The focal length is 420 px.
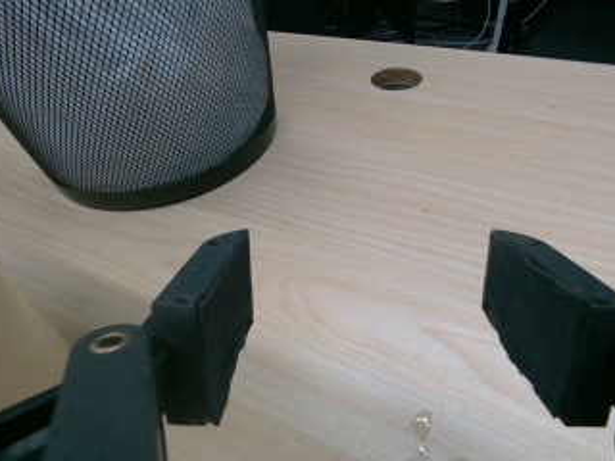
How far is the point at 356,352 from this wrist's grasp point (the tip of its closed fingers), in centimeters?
10.8

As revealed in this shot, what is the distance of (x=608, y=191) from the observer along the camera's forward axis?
260mm

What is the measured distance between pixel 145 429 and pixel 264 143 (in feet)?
0.98

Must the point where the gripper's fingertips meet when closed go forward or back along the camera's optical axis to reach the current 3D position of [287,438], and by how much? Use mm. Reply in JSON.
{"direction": "forward", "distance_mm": 69}

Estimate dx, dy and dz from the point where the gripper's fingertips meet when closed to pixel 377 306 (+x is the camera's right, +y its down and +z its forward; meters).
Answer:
(0.022, 0.034, 0.110)

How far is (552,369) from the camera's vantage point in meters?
0.07

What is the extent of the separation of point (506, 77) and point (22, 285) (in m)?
0.42

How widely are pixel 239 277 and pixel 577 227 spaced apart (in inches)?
9.22

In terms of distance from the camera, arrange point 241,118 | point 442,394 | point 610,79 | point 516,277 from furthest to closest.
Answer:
point 610,79, point 241,118, point 442,394, point 516,277

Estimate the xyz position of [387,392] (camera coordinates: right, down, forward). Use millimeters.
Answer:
(37, 74, 188)

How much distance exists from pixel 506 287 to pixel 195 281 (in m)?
0.07

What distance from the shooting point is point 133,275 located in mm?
260

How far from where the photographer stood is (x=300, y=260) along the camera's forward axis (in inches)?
9.91

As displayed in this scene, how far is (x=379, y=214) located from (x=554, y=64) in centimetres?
27.4

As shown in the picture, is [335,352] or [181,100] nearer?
[335,352]

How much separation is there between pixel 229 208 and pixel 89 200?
0.10 meters

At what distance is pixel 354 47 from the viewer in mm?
470

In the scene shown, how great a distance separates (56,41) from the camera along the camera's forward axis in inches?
9.16

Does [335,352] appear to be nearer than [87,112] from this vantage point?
Yes

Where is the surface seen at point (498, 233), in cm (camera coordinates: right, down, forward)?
(4.4, 0.1, 9.4)

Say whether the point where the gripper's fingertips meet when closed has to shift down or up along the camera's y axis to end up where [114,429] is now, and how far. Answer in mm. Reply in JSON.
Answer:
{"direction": "down", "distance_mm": 17}

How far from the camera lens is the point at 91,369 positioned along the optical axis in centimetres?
6.1

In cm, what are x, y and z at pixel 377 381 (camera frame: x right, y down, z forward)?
(3.3, 7.0, 19.3)

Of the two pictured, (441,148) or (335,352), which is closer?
(335,352)

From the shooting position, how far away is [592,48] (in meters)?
0.84

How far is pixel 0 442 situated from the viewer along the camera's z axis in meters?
0.06

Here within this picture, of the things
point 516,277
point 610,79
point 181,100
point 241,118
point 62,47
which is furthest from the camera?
point 610,79
